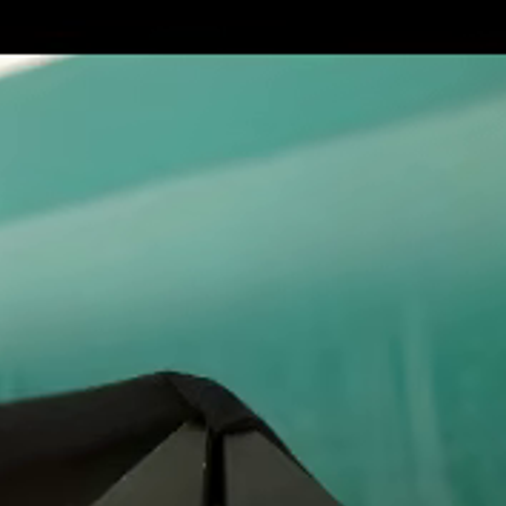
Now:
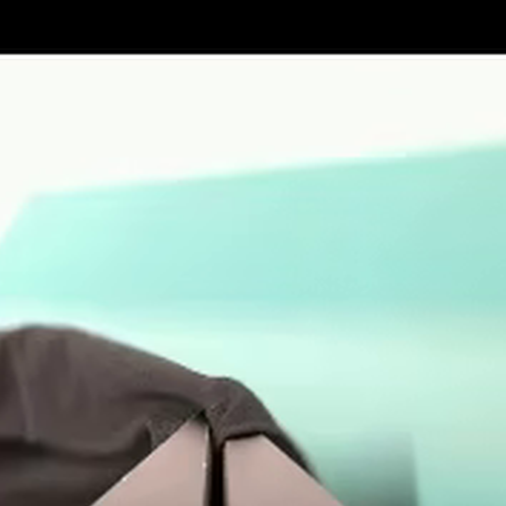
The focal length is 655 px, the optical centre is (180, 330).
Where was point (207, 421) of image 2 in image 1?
on the gripper
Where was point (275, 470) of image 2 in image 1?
on the gripper
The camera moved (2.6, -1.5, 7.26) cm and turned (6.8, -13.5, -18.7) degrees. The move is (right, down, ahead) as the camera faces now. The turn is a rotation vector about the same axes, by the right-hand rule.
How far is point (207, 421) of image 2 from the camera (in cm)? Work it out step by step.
Match in image 1: it moves with the camera, so can't triangulate
Depth by eye: about 15.4 cm
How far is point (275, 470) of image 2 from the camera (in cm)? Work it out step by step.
Match in image 1: it moves with the camera, so can't triangulate
Depth by eye: about 12.5 cm
